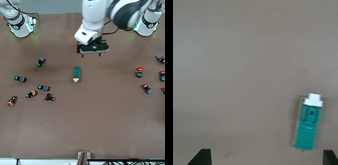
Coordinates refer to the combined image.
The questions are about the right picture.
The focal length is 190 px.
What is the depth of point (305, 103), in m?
0.427
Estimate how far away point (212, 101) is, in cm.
46.8
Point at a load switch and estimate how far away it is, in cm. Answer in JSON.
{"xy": [308, 123], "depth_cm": 44.2}
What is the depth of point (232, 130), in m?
0.471
